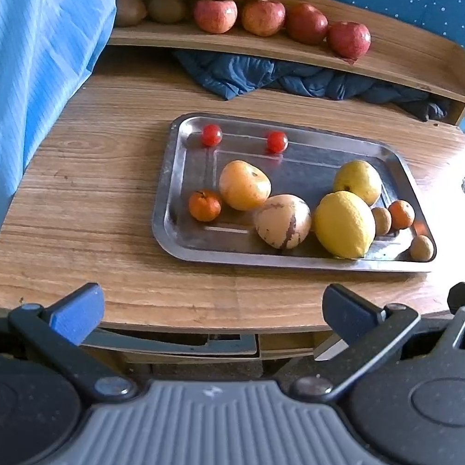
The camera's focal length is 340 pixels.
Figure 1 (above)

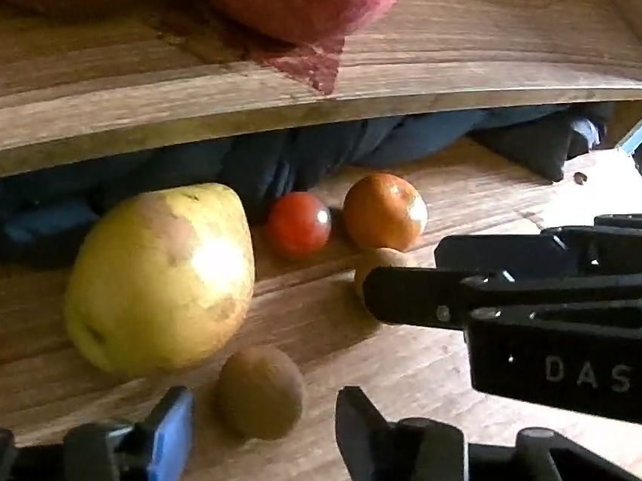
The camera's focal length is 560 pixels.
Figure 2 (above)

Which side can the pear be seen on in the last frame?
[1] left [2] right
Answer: [1]
